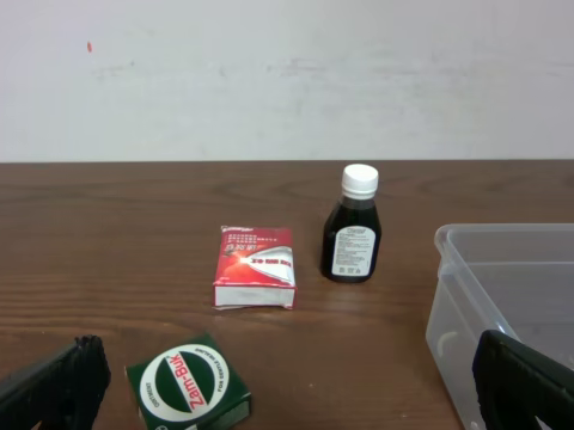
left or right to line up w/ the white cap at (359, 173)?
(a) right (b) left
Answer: (a)
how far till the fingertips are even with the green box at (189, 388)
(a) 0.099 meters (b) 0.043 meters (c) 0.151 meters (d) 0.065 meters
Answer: (a)
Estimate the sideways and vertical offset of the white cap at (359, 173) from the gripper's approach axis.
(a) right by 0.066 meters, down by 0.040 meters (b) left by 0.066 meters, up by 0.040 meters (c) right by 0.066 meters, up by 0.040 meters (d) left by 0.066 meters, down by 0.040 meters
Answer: (a)
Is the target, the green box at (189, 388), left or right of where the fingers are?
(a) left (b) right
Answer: (a)
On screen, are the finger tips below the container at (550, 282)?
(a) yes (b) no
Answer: (a)
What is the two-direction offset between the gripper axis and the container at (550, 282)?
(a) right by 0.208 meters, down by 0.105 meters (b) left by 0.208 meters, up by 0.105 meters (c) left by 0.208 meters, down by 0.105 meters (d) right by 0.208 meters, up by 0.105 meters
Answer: (a)
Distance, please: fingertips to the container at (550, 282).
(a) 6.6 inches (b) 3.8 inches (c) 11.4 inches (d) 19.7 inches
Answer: (c)
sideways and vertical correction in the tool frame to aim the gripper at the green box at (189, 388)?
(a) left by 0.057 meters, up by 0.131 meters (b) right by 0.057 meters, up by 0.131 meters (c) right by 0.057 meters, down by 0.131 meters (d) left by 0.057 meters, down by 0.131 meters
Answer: (d)
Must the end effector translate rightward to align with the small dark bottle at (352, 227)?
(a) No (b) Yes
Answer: (b)
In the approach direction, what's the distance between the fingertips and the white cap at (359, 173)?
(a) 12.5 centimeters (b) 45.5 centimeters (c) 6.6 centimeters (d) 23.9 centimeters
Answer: (d)
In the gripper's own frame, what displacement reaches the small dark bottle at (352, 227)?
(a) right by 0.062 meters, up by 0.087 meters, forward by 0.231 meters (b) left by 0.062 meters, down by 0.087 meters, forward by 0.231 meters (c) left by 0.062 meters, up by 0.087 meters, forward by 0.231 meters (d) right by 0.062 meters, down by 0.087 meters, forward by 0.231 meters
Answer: (d)
